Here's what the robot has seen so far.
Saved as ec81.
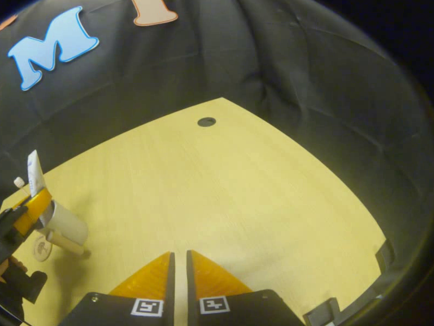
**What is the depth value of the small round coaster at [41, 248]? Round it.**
The camera sees the small round coaster at [41, 248] at a depth of 8 in.

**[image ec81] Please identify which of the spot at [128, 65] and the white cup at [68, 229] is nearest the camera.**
When the spot at [128, 65] and the white cup at [68, 229] are compared by distance to the camera, the closer is the white cup at [68, 229].

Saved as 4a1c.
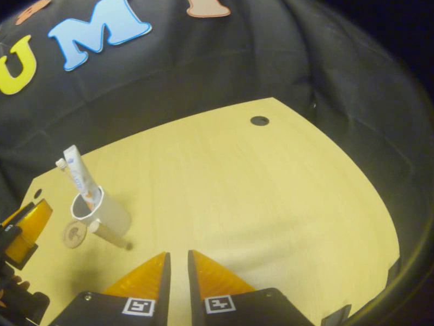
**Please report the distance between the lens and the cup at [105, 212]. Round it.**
Looking through the camera, the cup at [105, 212] is about 9 in away.

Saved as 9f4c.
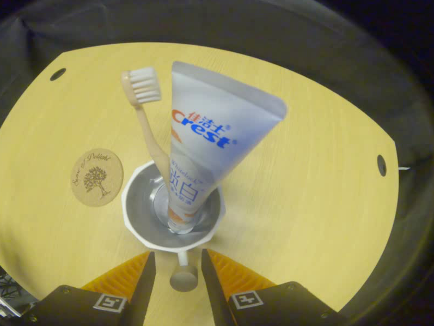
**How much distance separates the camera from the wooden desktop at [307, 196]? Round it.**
The wooden desktop at [307, 196] is at a depth of 9 in.

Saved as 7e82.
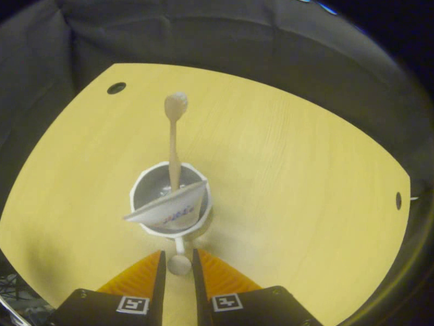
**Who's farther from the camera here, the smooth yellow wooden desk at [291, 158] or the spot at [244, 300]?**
Of the two, the smooth yellow wooden desk at [291, 158] and the spot at [244, 300], the farther is the smooth yellow wooden desk at [291, 158].

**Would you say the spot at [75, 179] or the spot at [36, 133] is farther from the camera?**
Between the spot at [75, 179] and the spot at [36, 133], the object deeper in the scene is the spot at [36, 133].

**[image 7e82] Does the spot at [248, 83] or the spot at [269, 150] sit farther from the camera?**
Between the spot at [248, 83] and the spot at [269, 150], the one lying at greater depth is the spot at [248, 83].

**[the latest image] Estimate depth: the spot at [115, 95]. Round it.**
The depth at the spot at [115, 95] is 15 in.

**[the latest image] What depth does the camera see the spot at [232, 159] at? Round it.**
Along the camera's viewing axis, the spot at [232, 159] is 12 in out.

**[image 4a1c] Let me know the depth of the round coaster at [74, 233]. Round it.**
Seen from the camera, the round coaster at [74, 233] lies at a depth of 11 in.

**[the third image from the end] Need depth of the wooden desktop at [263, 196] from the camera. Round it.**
The wooden desktop at [263, 196] appears at a camera distance of 12 in.

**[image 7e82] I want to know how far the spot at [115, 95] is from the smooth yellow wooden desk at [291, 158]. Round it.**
A string stretched from the spot at [115, 95] to the smooth yellow wooden desk at [291, 158] would measure 18 in.

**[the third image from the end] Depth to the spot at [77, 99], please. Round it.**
Looking through the camera, the spot at [77, 99] is about 18 in away.

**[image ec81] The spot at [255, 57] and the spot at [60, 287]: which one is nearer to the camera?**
In the comparison between the spot at [255, 57] and the spot at [60, 287], the closer to the camera is the spot at [60, 287].

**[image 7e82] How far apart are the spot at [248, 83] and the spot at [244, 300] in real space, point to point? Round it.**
The direct distance between the spot at [248, 83] and the spot at [244, 300] works out to 19 in.

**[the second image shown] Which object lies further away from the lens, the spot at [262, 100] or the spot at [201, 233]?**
Checking the spot at [262, 100] against the spot at [201, 233], the farther from the camera turns out to be the spot at [262, 100].

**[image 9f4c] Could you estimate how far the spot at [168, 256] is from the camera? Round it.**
The range from the camera to the spot at [168, 256] is 8 in.

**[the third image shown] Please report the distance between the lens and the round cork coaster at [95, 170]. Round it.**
Relative to the camera, the round cork coaster at [95, 170] sits at a depth of 8 in.

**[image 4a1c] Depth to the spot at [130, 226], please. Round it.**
The picture puts the spot at [130, 226] at a depth of 11 in.

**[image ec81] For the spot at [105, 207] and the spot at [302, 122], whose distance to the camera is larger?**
Seen from the camera, of the spot at [105, 207] and the spot at [302, 122] the further one is the spot at [302, 122].

